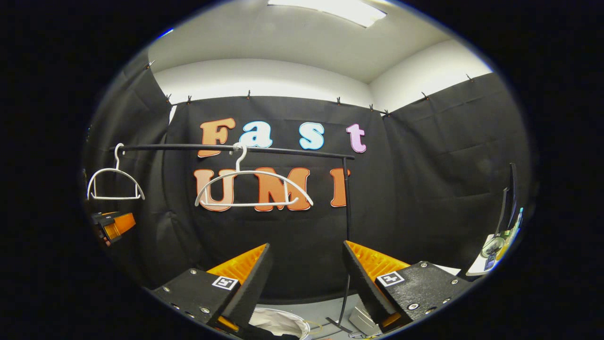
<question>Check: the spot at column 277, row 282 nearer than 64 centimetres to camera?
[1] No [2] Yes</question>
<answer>1</answer>
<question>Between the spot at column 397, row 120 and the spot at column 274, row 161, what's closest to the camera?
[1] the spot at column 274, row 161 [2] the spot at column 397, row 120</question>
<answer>1</answer>
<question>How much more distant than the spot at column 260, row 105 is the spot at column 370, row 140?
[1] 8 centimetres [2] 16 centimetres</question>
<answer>2</answer>
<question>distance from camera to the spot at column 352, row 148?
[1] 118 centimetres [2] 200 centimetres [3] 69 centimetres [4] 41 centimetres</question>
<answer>1</answer>
